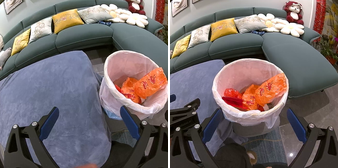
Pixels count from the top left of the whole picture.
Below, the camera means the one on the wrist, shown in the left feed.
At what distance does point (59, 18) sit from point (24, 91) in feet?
3.62

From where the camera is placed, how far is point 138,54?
0.25m

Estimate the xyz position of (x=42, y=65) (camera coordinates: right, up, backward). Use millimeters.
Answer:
(-256, 113, -434)

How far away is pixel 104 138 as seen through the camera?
0.625ft

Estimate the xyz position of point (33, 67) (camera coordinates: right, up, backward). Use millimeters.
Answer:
(-342, 109, -448)

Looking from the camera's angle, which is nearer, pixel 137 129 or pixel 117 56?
pixel 137 129

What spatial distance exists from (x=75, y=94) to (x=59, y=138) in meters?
0.17

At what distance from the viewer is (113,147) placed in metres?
0.19

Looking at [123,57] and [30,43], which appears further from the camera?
[30,43]

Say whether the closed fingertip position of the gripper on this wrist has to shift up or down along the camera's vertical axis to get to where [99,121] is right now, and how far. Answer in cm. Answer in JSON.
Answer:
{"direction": "down", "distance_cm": 8.1}

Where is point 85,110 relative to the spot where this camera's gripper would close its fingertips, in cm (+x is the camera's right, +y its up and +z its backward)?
(-0.4, -5.2, -12.1)

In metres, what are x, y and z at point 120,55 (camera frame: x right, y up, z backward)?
(0.137, 0.110, -0.266)

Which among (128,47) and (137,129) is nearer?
(137,129)

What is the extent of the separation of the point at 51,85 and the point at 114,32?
0.87 metres

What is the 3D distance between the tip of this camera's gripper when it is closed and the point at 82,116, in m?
0.13

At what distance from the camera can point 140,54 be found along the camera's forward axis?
249 mm

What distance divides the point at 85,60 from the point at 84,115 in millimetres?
268

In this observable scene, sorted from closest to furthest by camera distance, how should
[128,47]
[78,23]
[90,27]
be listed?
[128,47], [90,27], [78,23]

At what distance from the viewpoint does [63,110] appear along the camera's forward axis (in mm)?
262

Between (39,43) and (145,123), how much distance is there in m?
1.12

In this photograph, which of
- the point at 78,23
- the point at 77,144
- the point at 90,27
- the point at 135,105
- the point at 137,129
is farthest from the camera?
the point at 78,23

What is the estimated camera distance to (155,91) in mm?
186

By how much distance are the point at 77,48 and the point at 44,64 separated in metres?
0.56

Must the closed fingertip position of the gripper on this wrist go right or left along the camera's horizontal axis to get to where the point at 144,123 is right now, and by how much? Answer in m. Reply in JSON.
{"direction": "right", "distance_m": 0.053}

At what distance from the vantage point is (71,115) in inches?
9.79

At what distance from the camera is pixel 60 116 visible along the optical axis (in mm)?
251

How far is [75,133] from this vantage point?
0.21 m
